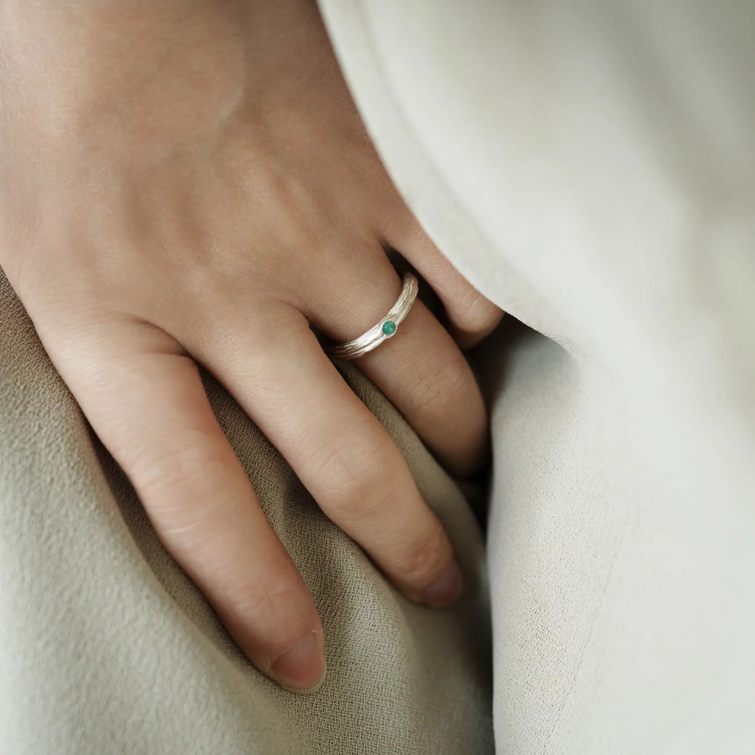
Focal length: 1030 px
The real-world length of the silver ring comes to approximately 1.8 cm.
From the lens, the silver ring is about 17.8 cm away.
